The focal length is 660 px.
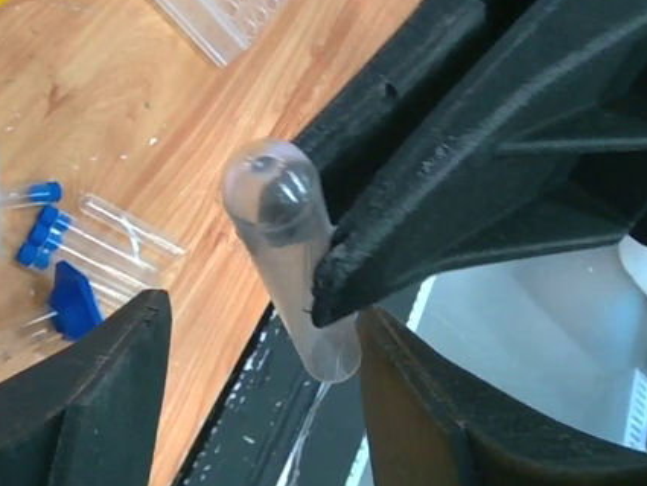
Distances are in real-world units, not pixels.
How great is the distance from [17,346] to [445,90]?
0.324 meters

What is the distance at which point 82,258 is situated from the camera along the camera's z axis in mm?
392

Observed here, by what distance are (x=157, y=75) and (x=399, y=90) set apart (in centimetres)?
39.2

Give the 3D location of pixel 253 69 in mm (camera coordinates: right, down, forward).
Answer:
(-56, -138, 517)

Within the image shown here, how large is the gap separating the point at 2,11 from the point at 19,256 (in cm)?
15.7

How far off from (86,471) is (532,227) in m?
0.089

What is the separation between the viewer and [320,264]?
0.094 meters

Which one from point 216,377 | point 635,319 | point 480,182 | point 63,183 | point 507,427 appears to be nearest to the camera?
point 507,427

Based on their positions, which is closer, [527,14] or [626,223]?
[527,14]

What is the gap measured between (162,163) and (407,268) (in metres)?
0.363

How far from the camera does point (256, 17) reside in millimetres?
499

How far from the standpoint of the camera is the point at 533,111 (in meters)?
0.100

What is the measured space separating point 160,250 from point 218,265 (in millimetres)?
46

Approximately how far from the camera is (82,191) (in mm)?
402

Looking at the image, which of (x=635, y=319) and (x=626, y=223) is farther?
(x=635, y=319)

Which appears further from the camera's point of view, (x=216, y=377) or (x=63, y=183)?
(x=216, y=377)

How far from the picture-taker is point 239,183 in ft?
0.278

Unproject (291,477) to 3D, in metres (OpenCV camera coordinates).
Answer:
(-0.023, 0.163, 0.460)

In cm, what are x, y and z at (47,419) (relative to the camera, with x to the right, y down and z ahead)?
(-3.2, 2.1, 7.4)

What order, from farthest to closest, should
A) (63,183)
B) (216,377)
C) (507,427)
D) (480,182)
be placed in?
(216,377) → (63,183) → (480,182) → (507,427)

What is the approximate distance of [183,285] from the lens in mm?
436

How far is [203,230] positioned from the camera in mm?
455

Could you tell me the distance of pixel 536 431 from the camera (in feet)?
0.261
